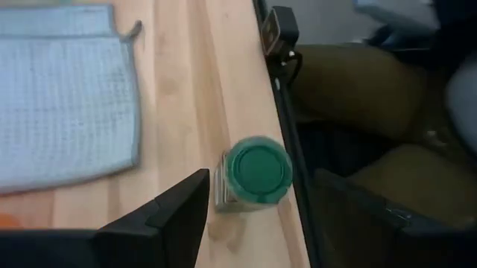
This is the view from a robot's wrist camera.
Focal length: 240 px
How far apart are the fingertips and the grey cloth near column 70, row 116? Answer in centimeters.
22.8 cm
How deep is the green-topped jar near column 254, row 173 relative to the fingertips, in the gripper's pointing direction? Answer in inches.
1.6 in
